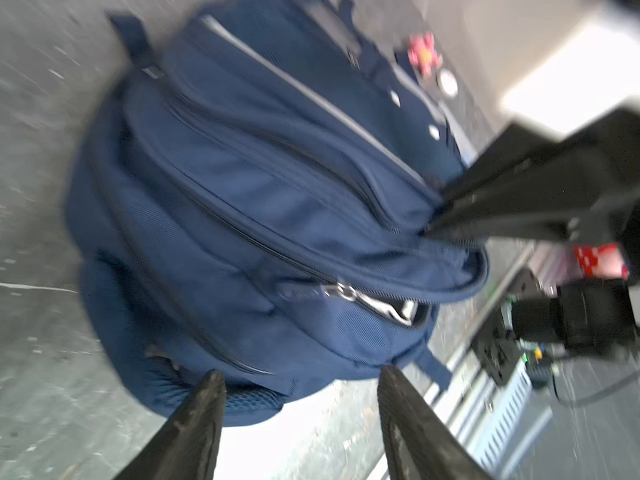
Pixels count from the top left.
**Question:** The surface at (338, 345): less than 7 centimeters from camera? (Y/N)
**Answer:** N

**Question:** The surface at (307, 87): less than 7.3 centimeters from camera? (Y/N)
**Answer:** N

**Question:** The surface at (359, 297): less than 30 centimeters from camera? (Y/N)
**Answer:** Y

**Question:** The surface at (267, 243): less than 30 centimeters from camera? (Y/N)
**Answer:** Y

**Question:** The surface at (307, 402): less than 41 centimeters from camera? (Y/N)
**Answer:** Y

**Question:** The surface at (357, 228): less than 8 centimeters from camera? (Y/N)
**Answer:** N

